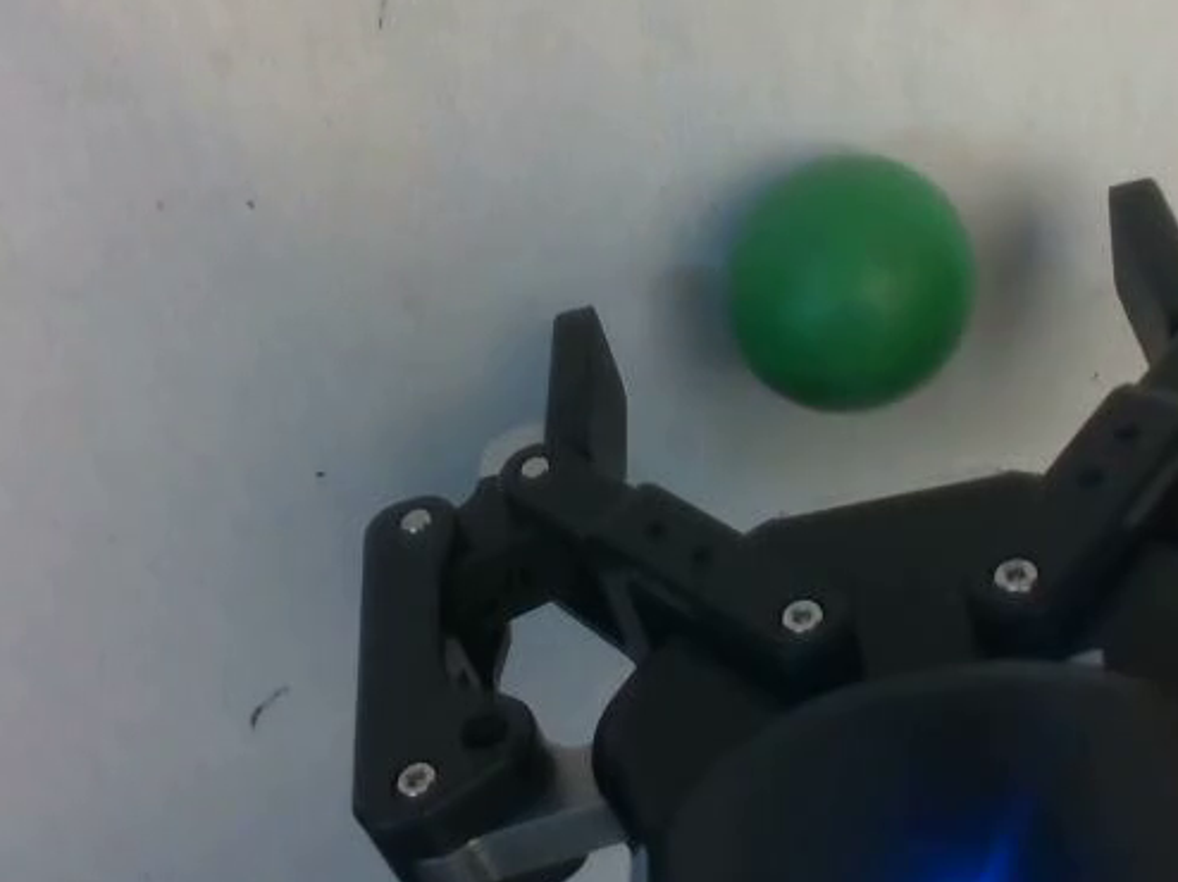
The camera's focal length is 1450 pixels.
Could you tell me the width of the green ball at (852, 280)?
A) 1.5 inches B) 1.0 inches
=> A)
